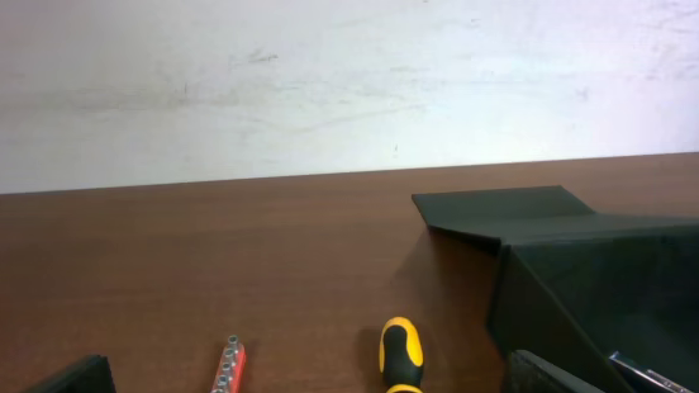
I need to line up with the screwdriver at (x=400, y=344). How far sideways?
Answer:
Something like 6 centimeters to the right.
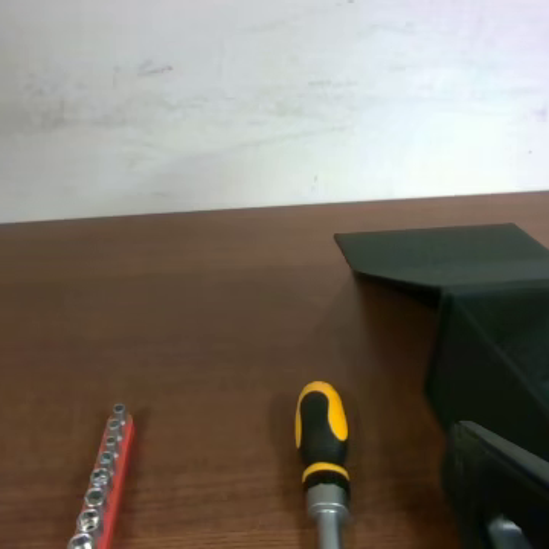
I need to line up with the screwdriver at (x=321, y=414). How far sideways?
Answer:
Something like 6 centimeters to the right.
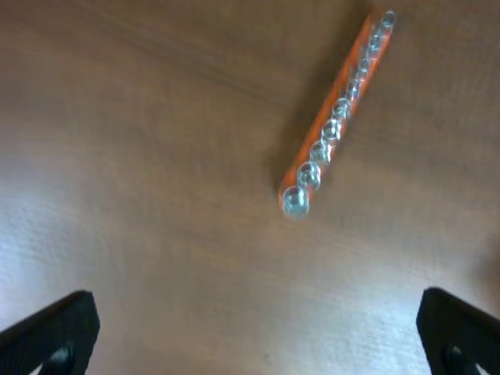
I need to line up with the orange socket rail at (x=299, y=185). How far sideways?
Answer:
Something like 2 centimeters to the right.
